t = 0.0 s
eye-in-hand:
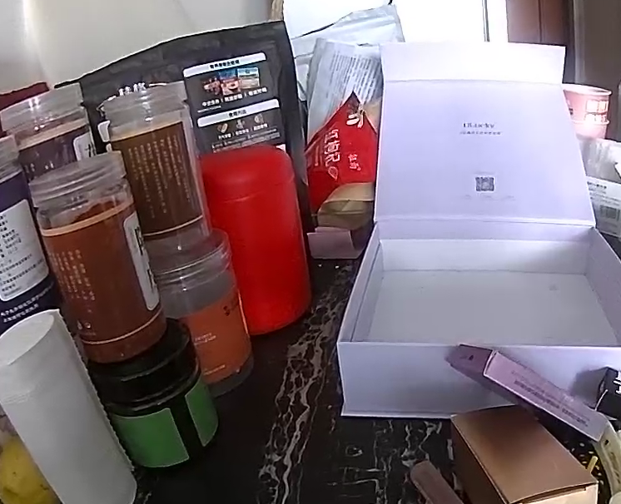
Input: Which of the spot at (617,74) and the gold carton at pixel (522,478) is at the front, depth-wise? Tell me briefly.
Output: I'd say the gold carton at pixel (522,478).
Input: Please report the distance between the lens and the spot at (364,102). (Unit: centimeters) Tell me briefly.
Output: 61 centimetres or so.
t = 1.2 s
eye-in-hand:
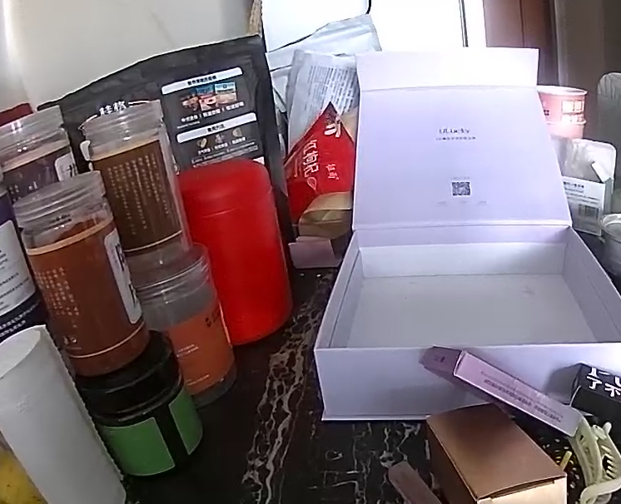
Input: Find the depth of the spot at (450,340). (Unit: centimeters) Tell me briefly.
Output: It's about 40 centimetres away.
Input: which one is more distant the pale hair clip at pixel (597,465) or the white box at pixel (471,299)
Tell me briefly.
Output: The white box, it's more distant.
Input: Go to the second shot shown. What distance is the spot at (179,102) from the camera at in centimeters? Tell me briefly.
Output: About 49 centimetres from the camera.
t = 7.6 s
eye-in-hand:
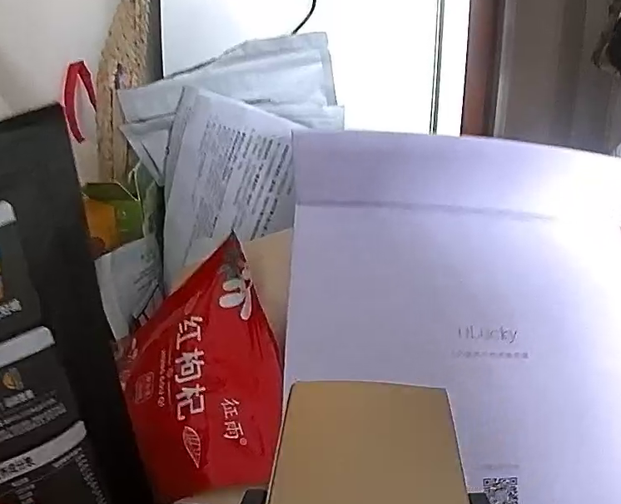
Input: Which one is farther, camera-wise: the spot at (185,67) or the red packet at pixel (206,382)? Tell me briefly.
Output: I'd go with the spot at (185,67).
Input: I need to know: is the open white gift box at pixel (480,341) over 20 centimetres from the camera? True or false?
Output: True.
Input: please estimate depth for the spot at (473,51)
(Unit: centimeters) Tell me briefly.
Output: It's about 345 centimetres away.
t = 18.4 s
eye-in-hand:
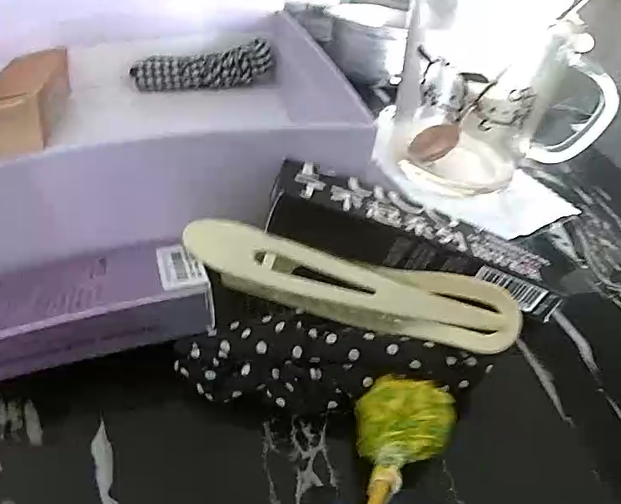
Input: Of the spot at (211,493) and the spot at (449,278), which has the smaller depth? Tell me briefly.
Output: Looks like the spot at (211,493).
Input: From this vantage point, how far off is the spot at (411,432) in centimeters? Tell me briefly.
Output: It's about 13 centimetres away.
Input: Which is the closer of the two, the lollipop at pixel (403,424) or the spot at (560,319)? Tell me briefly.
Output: Looks like the lollipop at pixel (403,424).
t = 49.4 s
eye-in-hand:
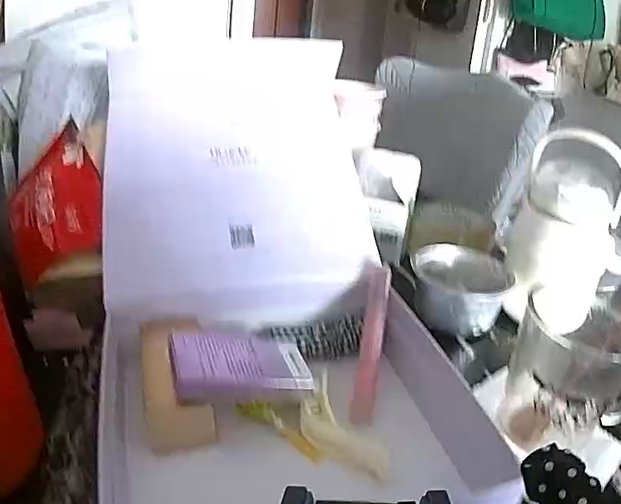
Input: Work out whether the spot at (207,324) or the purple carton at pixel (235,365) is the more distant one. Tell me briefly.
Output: I'd go with the spot at (207,324).
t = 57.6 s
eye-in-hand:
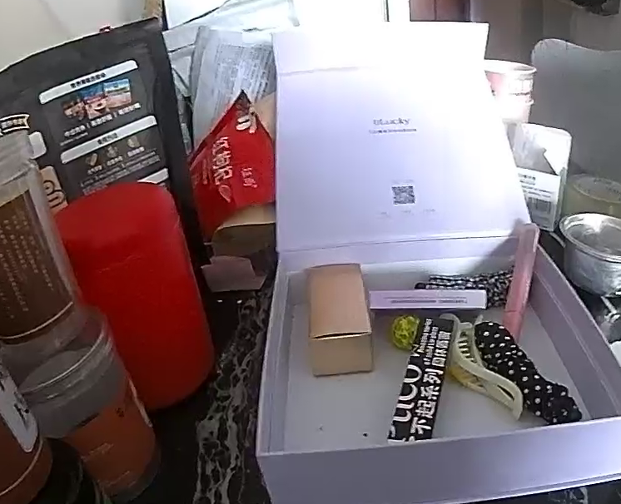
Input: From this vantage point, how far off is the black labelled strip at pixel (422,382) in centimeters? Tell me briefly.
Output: Approximately 31 centimetres.
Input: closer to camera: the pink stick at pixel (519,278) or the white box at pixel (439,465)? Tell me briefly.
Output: The white box is the nearer one.
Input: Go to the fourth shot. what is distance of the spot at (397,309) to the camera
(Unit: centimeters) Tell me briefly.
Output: The camera is 15 centimetres from the spot at (397,309).
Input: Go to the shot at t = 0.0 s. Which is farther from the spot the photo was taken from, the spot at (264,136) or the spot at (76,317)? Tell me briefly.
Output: the spot at (264,136)
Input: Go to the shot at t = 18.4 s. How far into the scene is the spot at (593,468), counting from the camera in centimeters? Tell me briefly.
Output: It's about 14 centimetres away.
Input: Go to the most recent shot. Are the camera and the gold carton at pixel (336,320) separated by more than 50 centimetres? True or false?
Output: False.
